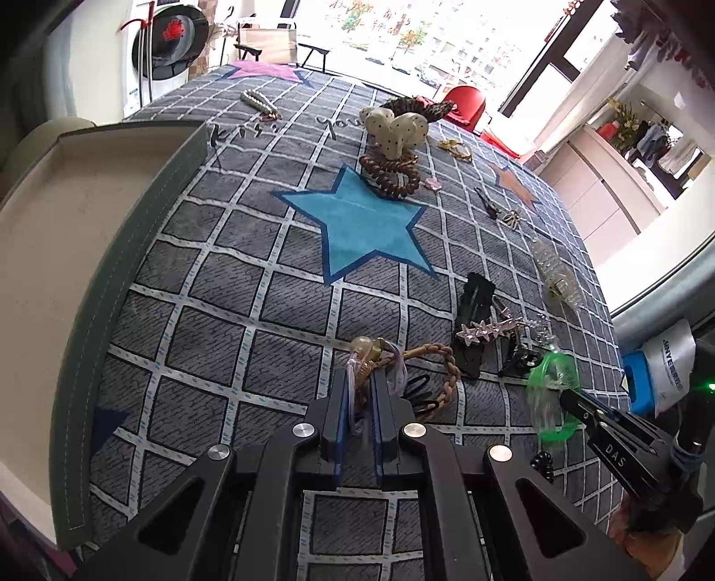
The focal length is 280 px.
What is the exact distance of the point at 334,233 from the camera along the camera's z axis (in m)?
0.188

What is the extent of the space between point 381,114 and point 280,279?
0.207 metres

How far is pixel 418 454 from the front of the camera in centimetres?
7.2

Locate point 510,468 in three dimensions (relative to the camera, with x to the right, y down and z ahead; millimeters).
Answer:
(41, 44, 57)

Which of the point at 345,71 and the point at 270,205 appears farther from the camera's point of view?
the point at 345,71

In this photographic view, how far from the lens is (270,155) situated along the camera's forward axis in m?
0.209

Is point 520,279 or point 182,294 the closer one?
point 182,294

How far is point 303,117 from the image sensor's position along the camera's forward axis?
0.866ft

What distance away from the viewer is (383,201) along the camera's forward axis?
0.736 ft

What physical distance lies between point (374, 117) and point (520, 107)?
2110 mm

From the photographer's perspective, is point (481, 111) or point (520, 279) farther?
point (481, 111)

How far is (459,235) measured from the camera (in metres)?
0.239

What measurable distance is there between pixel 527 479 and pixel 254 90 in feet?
1.428

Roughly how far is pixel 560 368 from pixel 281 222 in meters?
0.257

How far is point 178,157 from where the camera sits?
5.33 inches

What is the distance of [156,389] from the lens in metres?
0.104

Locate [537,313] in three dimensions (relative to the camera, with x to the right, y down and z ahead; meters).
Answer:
(0.174, 0.007, 0.232)

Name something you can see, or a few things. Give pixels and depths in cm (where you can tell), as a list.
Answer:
- polka-dot scrunchie (396, 128): 23.8 cm
- green bangle (552, 380)
- star clip (485, 331): 17.8 cm
- brown spiral tie (391, 172)
- pale bead (359, 346): 13.2 cm
- braided brown tie (452, 370)
